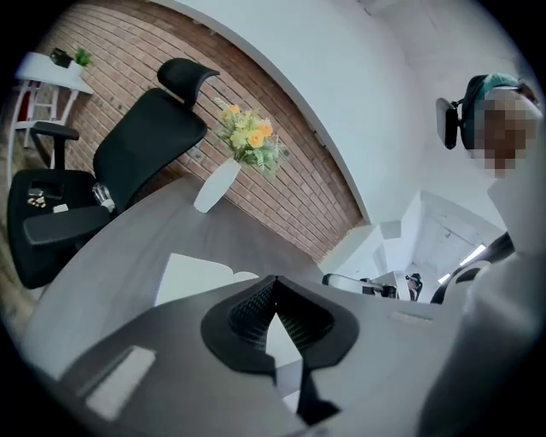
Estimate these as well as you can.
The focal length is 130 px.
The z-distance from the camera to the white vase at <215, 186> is 42 cm.
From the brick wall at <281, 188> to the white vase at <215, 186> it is 48 cm.
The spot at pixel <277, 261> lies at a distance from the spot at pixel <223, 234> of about 27 cm.
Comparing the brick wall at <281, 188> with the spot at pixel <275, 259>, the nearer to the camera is the spot at pixel <275, 259>.
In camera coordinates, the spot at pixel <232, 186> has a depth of 73 cm.
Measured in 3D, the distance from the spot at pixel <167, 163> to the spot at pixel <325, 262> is 149 cm.
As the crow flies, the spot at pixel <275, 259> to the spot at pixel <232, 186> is 48 cm.
